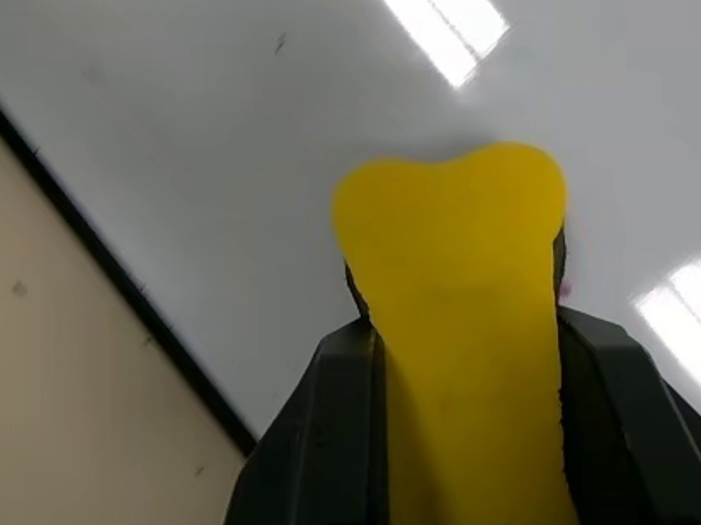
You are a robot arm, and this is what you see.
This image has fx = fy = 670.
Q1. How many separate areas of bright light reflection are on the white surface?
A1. Two

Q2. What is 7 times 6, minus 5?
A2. 37

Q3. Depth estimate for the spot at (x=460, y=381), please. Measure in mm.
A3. ~81 mm

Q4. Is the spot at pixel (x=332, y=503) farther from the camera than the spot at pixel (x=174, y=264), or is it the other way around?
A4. the spot at pixel (x=174, y=264)

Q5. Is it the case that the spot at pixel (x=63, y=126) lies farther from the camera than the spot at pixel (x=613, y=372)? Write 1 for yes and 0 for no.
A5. 1

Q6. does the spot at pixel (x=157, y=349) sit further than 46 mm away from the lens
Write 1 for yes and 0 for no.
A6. 1

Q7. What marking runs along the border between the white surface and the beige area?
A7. A black stripe

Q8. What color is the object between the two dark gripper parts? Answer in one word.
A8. Yellow

